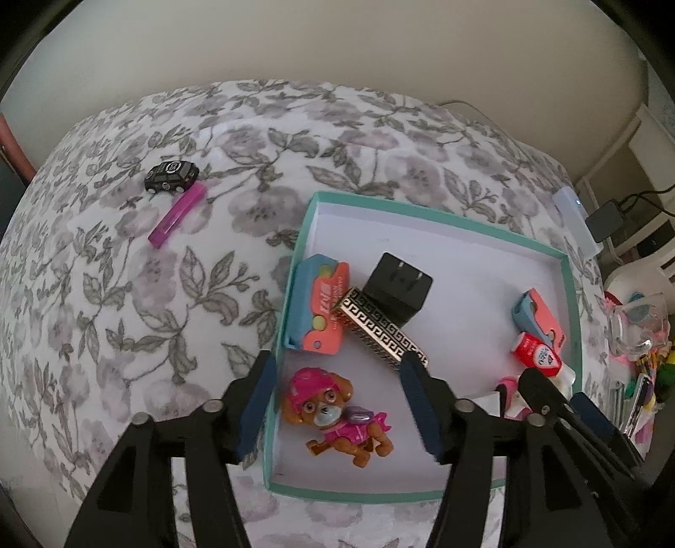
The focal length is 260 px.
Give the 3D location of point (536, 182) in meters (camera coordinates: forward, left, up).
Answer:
(0.290, -0.314, 0.168)

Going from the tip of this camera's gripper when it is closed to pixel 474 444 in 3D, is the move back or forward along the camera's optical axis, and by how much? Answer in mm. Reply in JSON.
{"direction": "back", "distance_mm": 75}

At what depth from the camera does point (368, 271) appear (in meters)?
0.21

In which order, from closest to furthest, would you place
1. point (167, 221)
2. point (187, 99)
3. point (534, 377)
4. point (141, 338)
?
point (534, 377), point (141, 338), point (167, 221), point (187, 99)

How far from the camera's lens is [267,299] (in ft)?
0.67

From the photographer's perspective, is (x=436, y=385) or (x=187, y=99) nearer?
(x=436, y=385)

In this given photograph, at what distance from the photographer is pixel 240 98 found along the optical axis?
0.30 meters

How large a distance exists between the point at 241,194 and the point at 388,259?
16.6cm

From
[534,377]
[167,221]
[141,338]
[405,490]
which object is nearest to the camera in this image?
[534,377]

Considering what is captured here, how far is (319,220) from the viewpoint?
0.23 m

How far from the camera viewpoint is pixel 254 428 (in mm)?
78

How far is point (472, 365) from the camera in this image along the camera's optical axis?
19.2 cm

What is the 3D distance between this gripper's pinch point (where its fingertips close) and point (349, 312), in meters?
0.04

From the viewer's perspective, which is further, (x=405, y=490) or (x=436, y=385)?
(x=405, y=490)

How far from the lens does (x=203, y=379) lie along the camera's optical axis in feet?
0.58

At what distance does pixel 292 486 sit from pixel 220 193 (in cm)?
27.6

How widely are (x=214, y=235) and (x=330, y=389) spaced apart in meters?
0.17

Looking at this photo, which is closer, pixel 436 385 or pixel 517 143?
pixel 436 385

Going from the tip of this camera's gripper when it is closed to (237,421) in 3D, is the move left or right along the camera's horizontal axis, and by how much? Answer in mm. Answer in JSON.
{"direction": "left", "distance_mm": 31}

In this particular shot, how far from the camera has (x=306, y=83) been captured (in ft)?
1.06

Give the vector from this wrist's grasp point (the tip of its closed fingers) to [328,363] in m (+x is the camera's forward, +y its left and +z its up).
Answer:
(0.056, 0.006, -0.020)

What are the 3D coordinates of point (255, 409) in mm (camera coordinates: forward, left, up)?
(82, 29, -43)

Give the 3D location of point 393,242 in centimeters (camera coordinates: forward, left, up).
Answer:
(22.4, -5.0, 4.2)

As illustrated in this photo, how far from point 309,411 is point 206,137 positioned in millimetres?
333

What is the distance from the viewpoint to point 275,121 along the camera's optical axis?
0.901ft

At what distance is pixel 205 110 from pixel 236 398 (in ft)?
1.37

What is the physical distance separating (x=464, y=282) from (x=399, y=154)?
16.4 centimetres
